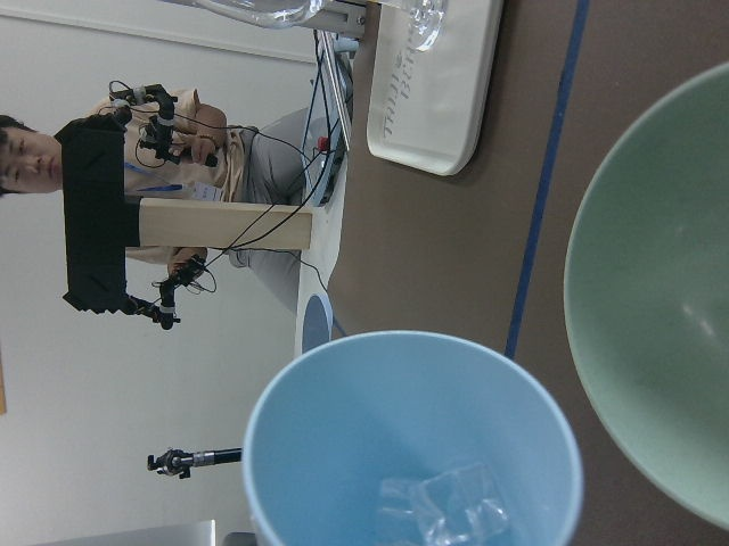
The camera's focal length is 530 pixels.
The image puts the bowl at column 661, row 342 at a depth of twenty-one centimetres.
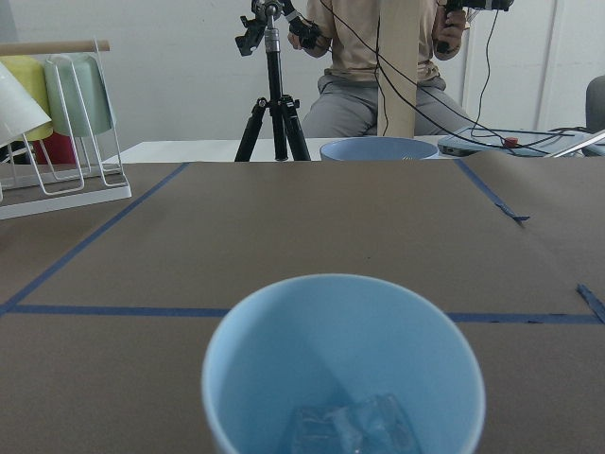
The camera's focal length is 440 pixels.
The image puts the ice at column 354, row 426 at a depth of nineteen centimetres.
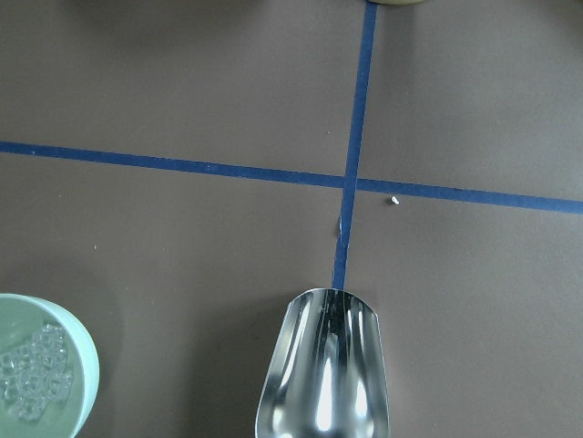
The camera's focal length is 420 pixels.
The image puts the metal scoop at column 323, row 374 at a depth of thirty-two centimetres.
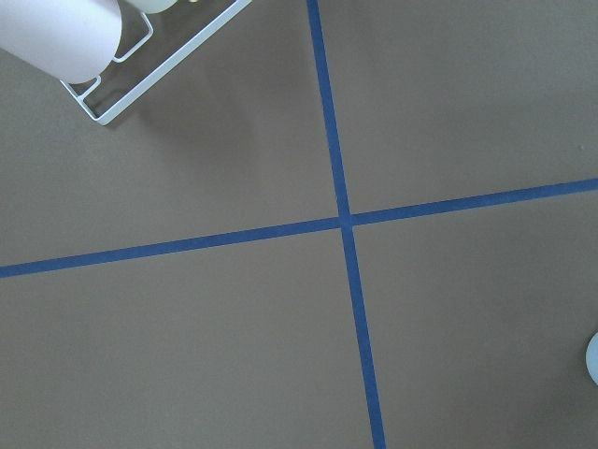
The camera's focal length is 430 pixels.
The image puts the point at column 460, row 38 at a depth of thirty-eight centimetres.
